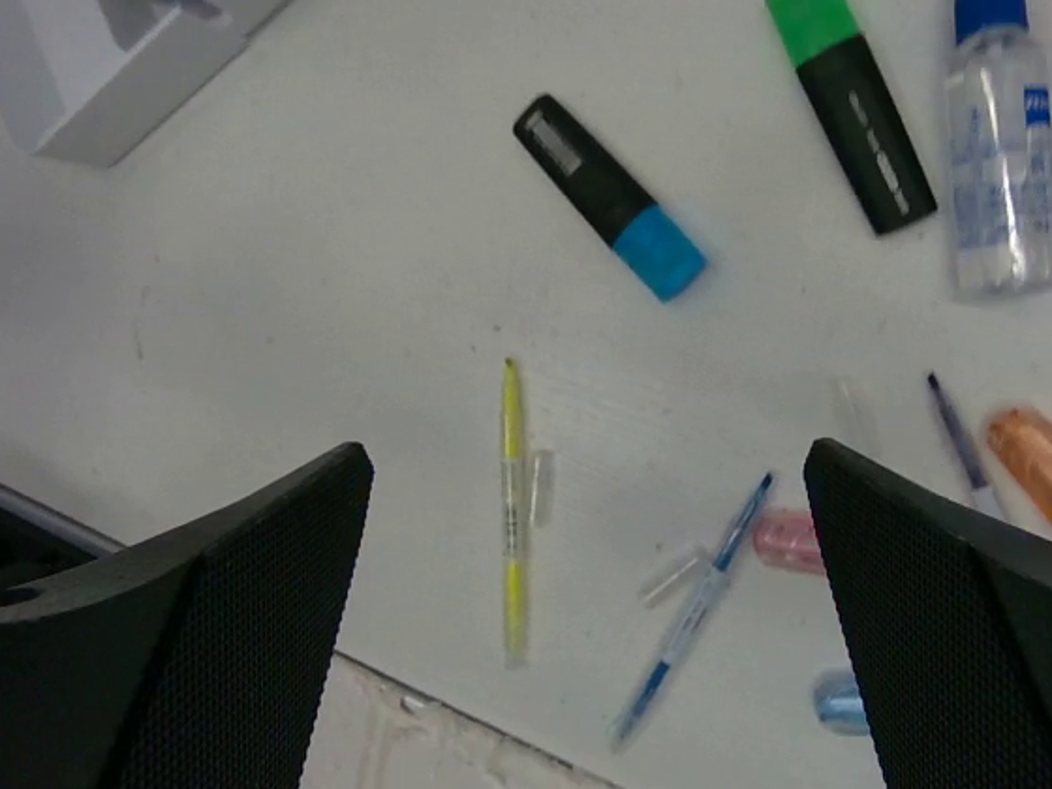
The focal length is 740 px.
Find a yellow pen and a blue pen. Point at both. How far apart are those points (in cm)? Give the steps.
Yellow pen: pixel (513, 506), depth ≈ 34.1 cm
Blue pen: pixel (694, 611), depth ≈ 31.6 cm
Difference in the image plane ≈ 9.0 cm
Depth difference = 34.1 - 31.6 = 2.5 cm
Straight-line distance = √(difference in the image plane² + depth difference²) = √(9.0² + 2.5²) = 9.3 cm
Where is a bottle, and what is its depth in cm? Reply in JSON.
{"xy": [1000, 121], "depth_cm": 24.6}
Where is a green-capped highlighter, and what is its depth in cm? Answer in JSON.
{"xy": [855, 102], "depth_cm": 27.2}
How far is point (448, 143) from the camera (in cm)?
34.8
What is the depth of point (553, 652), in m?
0.34
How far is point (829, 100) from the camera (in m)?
0.28
